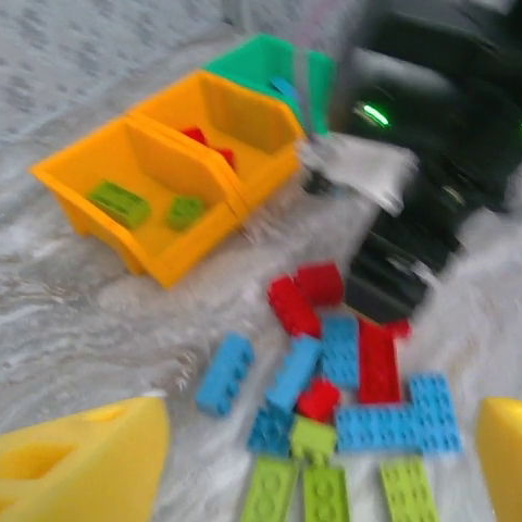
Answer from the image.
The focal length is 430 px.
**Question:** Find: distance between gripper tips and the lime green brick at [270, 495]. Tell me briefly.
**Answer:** 0.256 m, roughly.

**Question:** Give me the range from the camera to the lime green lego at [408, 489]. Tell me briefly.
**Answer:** Roughly 0.305 m from the viewpoint.

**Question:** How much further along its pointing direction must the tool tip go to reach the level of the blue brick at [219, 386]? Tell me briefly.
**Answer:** About 0.191 m, forward only.

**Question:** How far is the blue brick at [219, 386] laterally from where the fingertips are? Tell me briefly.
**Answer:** Looks like 0.079 m left.

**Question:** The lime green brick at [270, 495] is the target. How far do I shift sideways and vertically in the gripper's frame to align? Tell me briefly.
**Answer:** You'd move 0.036 m left and 0.215 m down.

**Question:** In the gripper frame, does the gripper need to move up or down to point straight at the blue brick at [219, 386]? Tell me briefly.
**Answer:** It's down.

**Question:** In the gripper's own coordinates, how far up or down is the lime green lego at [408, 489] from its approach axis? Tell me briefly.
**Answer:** Move the gripper 0.208 m down.

